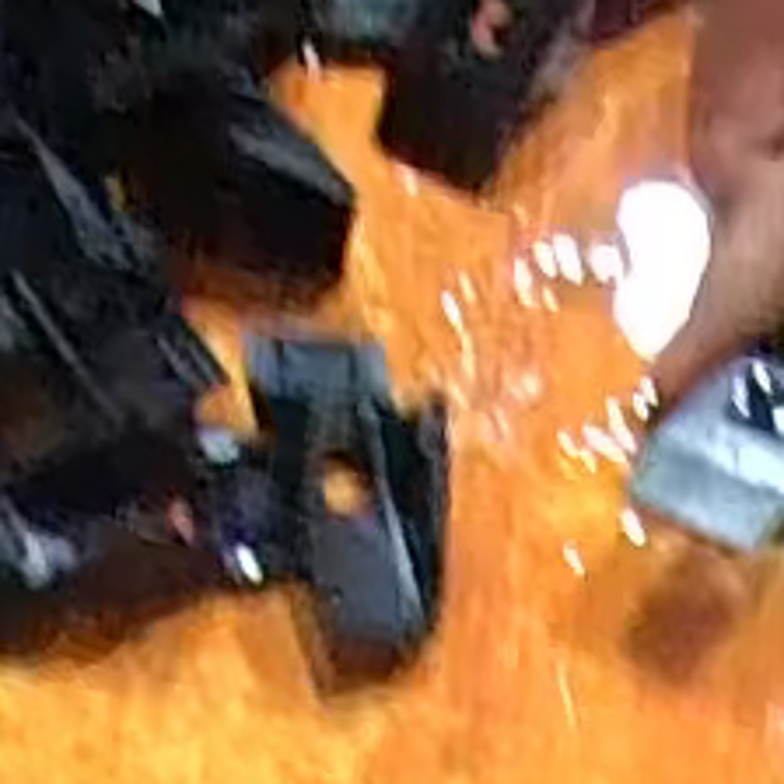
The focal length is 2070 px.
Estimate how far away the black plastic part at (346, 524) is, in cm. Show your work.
Opposite edges: (334, 333), (386, 677)
Physical span ~ 4.1 cm
Apparent span = sqrt((386 - 334)**2 + (677 - 333)**2) = 348 px
Depth = focal length * physical span / apparent span = 2070 * 4.1 / 348 = 24.4 cm
